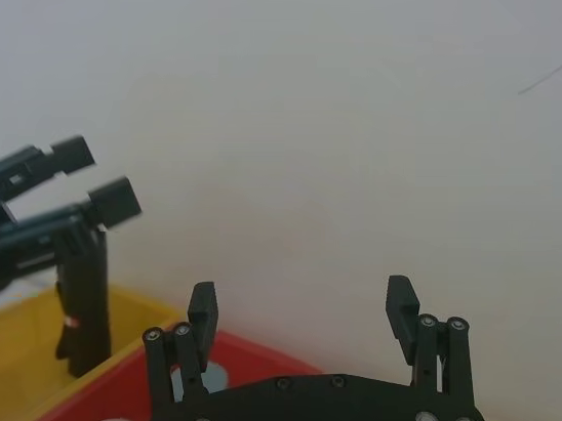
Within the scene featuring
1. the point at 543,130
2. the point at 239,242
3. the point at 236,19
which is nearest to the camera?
the point at 543,130

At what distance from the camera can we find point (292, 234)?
408 mm

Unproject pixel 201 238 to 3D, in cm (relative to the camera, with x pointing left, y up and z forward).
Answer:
(9.3, -3.2, 47.1)

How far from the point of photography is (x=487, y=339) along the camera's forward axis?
33.4 cm

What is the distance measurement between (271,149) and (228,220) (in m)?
0.10

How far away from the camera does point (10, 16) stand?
0.53 meters

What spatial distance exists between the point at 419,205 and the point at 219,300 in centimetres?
26.6

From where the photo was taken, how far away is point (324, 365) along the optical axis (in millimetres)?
431

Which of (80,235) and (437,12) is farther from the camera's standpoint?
(437,12)

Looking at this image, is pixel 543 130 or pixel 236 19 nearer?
pixel 543 130

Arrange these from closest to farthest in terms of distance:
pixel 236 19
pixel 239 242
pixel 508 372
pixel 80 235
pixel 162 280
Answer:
1. pixel 80 235
2. pixel 508 372
3. pixel 236 19
4. pixel 239 242
5. pixel 162 280

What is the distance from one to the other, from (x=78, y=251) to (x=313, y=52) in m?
0.26

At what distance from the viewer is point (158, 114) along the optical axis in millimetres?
453

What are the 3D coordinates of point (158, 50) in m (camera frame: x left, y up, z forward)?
(0.130, 0.169, 0.427)

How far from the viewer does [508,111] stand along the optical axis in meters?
0.28

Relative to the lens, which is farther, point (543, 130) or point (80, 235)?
point (543, 130)

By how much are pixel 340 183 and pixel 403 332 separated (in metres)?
0.22

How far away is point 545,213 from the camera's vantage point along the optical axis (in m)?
0.28

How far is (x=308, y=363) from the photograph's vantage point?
0.44 m

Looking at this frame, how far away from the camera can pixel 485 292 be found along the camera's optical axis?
0.32 meters

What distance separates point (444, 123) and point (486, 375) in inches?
8.70

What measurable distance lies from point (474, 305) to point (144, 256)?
1.283 feet

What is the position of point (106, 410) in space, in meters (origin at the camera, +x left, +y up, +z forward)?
(0.157, -0.180, 0.359)
